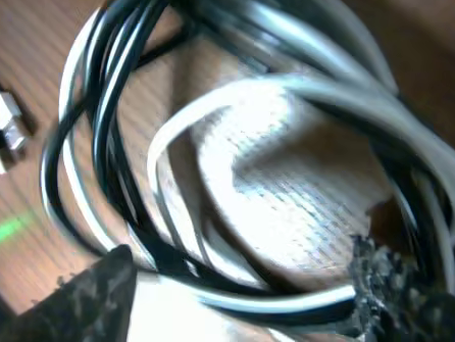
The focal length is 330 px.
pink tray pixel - Pink tray not found.
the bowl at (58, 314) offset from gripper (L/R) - No bowl in this image.
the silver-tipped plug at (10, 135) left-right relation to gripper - Left.
